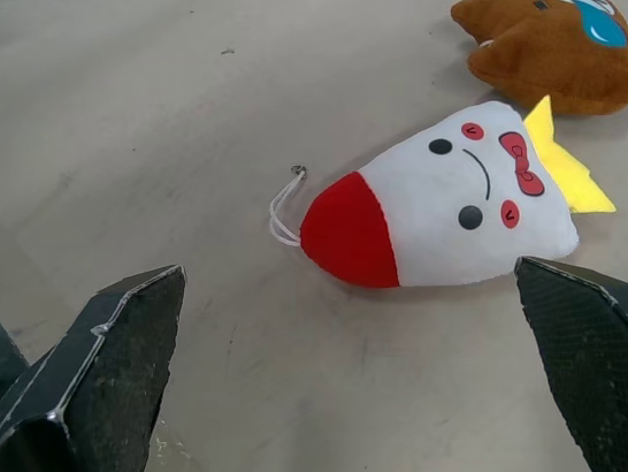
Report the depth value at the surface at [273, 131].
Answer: About 23.2 centimetres from the camera.
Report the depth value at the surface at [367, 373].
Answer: About 16.5 centimetres from the camera.
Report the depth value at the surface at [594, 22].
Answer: About 22.4 centimetres from the camera.
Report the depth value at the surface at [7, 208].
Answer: About 20.6 centimetres from the camera.
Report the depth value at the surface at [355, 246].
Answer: About 17.4 centimetres from the camera.
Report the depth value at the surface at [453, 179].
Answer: About 17.2 centimetres from the camera.
